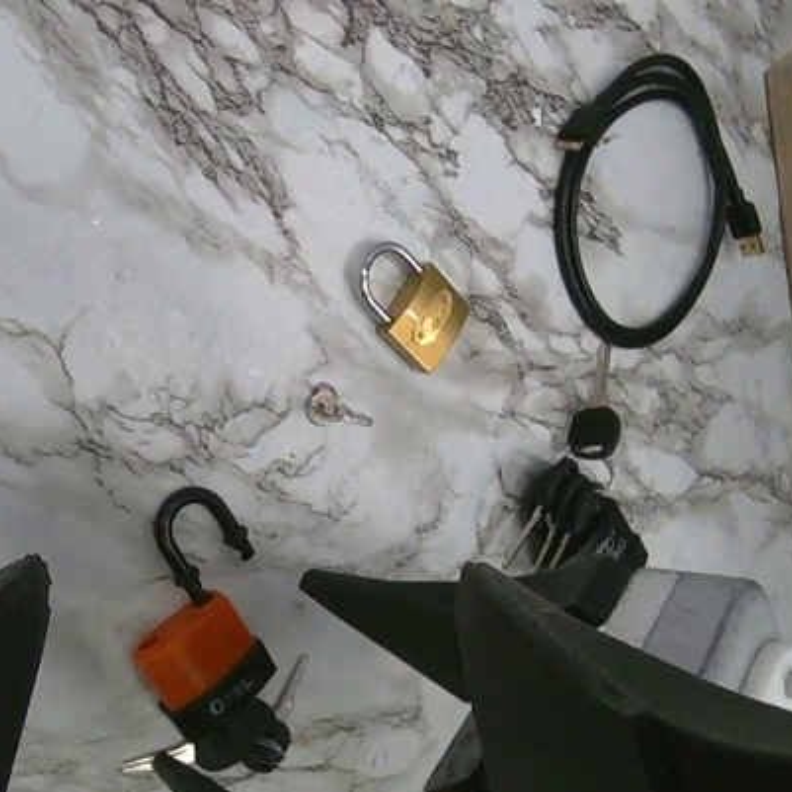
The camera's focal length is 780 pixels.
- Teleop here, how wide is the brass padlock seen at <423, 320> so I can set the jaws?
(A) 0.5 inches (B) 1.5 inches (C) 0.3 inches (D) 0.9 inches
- B
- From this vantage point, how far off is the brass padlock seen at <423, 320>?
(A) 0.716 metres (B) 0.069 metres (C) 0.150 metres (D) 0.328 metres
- D
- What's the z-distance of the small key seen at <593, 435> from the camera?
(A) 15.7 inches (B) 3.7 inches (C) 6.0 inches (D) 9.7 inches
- A
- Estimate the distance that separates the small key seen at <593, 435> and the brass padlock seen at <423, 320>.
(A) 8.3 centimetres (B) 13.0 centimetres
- B
